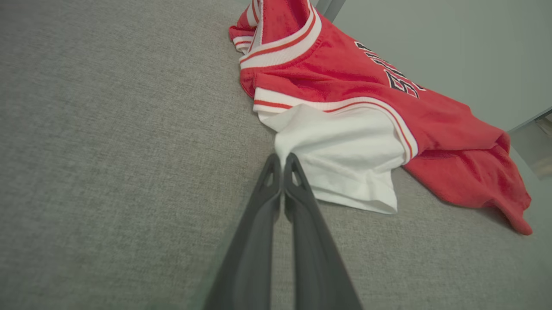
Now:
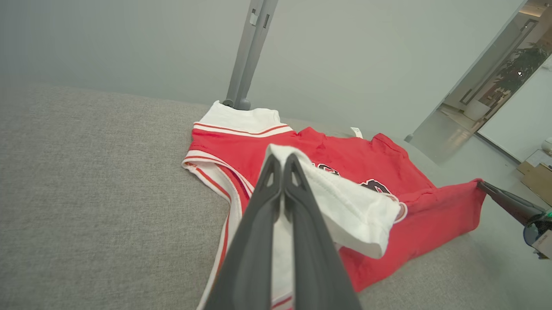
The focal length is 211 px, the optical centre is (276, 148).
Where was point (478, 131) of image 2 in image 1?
out of view
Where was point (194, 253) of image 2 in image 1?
[249, 129]
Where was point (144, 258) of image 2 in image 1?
[200, 114]
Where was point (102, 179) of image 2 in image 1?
[176, 39]
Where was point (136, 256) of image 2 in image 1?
[193, 109]
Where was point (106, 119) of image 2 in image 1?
out of view
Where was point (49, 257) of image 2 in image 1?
[113, 80]
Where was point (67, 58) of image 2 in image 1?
out of view
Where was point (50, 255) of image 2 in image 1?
[114, 79]
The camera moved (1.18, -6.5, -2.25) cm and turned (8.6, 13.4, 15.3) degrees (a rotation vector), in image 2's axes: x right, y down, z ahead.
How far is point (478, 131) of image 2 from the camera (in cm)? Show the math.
Match in image 1: out of view, so can't triangulate
Depth ≈ 328.8 cm
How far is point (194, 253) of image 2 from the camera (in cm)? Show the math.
Match in image 1: (249, 129)
Lens distortion: small
Without the rotation = (249, 129) rotated by (-8.6, -13.4, -15.3) degrees = (197, 175)
Parallax in y = 175 - 253 = -78 px
Pixels from centre = 175 - 148 = 27 px
Depth = (focal length × move down - pixels from centre × move ahead) / parallax = (211 × (-6.5) - 27 × (-2.25)) / (-78) = (-1371.5 - (-60.75)) / (-78) = -1310.75 / (-78) = 16.8 cm
